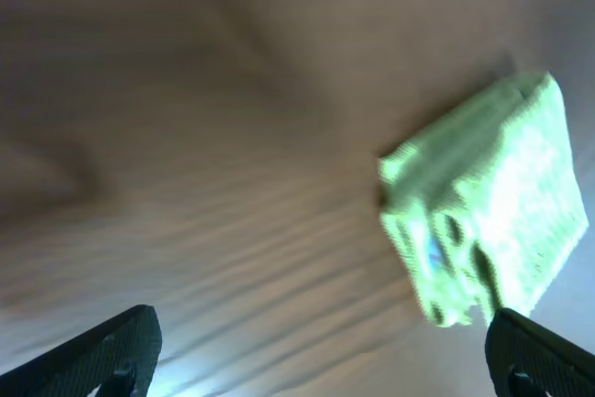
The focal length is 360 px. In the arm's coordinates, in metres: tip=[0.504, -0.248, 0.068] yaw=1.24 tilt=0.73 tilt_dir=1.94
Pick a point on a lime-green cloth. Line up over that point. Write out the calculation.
Lime-green cloth: at (485, 216)
Going straight down, the gripper lands at: (221, 273)
Offset right in the image ≈ 0.127 m
Offset up in the image ≈ 0.024 m
Image right, in the arm's axes = (cos(yaw), sin(yaw)) = (cos(1.24), sin(1.24)) = (0.325, 0.946)
Image up, in the arm's axes = (-sin(yaw), cos(yaw)) = (-0.946, 0.325)
Move = offset right × image right + offset up × image up = 0.127 × (0.325, 0.946) + 0.024 × (-0.946, 0.325) = (0.019, 0.128) m
Target = tip + move = (0.504, -0.248) + (0.019, 0.128) = (0.523, -0.120) m
Length of the move = √(0.019² + 0.128²) = 0.129 m
Lined up to begin with (within 0.02 m)? 0.129 ≥ 0.02, so no
